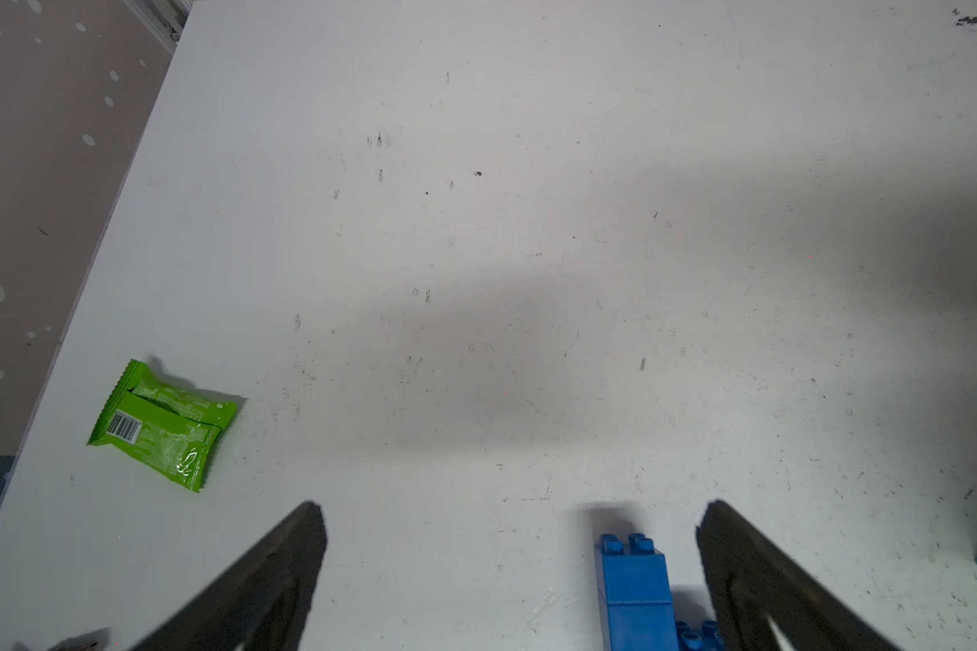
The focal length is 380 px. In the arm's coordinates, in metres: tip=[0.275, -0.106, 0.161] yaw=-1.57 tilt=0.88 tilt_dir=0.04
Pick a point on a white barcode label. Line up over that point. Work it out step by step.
White barcode label: at (126, 424)
Going straight down, the gripper lands at: (519, 496)
Offset right in the picture: about -0.256 m
Offset up in the picture: about 0.039 m
Picture right, in the arm's axes = (cos(yaw), sin(yaw)) = (cos(-1.57), sin(-1.57)) = (0.001, -1.000)
Picture up, in the arm's axes = (-sin(yaw), cos(yaw)) = (1.000, 0.001)
Move = offset right * picture right + offset up * picture up = -0.256 * (0.001, -1.000) + 0.039 * (1.000, 0.001) = (0.039, 0.256) m
New position = tip + move = (0.275, -0.106) + (0.039, 0.256) = (0.314, 0.150) m
Length of the move = sqrt(0.039^2 + 0.256^2) = 0.259 m
Lined up to begin with (within 0.02 m)? 0.259 >= 0.02, so no
